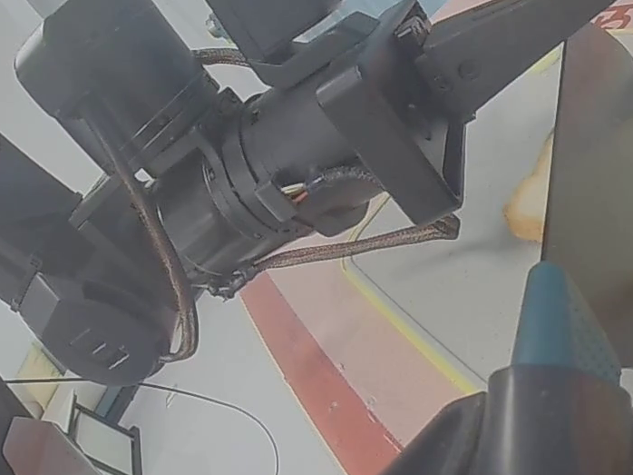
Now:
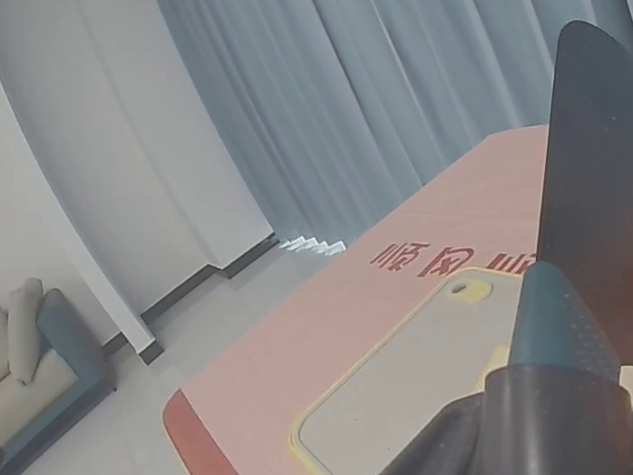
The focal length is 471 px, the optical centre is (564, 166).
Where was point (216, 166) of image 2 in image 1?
hidden
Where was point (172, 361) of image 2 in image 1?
hidden
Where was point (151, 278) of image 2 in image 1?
hidden
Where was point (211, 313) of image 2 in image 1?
hidden
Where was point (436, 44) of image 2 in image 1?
out of view
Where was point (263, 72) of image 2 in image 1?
out of view
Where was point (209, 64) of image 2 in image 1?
out of view
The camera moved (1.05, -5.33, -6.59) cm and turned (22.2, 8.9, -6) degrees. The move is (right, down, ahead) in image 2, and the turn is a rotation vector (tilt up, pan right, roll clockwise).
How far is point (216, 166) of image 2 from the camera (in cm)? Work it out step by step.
In image 1: hidden, so can't triangulate
Estimated depth ~ 264.5 cm
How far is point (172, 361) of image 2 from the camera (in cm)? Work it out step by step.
In image 1: hidden, so can't triangulate
Estimated depth ~ 196.4 cm
